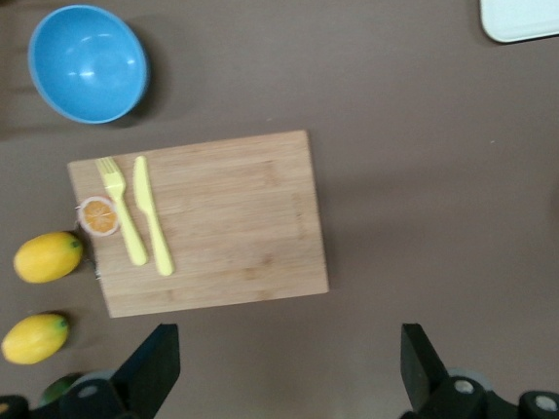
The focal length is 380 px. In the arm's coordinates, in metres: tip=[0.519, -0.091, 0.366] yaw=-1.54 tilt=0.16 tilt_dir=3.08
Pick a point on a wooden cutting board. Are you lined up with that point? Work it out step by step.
Wooden cutting board: at (209, 220)
Where the gripper would land: (310, 169)
Gap right in the picture ≈ -0.143 m
Gap up in the picture ≈ -0.069 m
Picture right, in the arm's axes = (cos(yaw), sin(yaw)) = (cos(-1.54), sin(-1.54)) = (0.031, -1.000)
Picture up, in the arm's axes = (-sin(yaw), cos(yaw)) = (1.000, 0.031)
Move = gap right * picture right + gap up * picture up = -0.143 * (0.031, -1.000) + (-0.069) * (1.000, 0.031) = (-0.073, 0.141) m
New position = tip + move = (0.519, -0.091) + (-0.073, 0.141) = (0.446, 0.050) m
Length of the move = sqrt((-0.073)^2 + 0.141^2) = 0.159 m
Lined up (within 0.02 m)? 0.159 >= 0.02, so no
